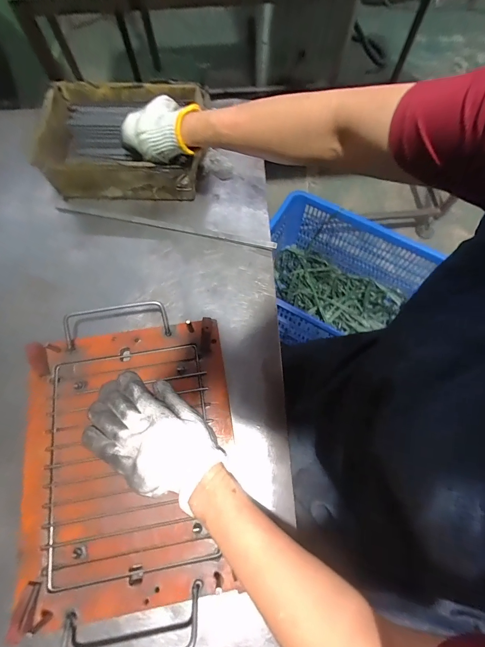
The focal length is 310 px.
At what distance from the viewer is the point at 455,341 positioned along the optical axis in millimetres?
243

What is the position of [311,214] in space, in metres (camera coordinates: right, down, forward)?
(0.241, -0.383, 1.091)

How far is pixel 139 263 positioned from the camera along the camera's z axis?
0.474m

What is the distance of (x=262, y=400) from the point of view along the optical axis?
418mm

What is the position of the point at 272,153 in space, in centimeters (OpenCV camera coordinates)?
(3.5, -20.3, 37.2)

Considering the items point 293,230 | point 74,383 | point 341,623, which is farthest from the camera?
point 293,230

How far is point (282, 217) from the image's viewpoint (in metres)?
1.072

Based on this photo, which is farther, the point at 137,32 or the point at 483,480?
the point at 137,32

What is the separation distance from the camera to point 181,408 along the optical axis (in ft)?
1.205

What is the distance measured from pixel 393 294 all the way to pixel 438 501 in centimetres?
104.7

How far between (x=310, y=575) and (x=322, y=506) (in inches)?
6.93

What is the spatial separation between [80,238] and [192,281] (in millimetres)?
190

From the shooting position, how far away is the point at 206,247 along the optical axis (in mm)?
487

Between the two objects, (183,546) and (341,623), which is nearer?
(341,623)

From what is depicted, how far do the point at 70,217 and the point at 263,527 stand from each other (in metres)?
0.506

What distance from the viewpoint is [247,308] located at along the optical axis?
17.92 inches

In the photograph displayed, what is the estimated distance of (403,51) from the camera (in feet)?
4.797

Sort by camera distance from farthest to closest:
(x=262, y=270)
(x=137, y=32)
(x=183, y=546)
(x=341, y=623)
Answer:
(x=137, y=32)
(x=262, y=270)
(x=183, y=546)
(x=341, y=623)

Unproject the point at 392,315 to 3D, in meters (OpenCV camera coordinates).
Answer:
(0.555, -0.031, 1.158)

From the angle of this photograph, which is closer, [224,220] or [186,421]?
[186,421]

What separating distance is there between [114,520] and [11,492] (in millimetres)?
132

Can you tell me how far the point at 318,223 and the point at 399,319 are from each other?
2.970 feet

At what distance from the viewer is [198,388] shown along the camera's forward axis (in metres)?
0.402
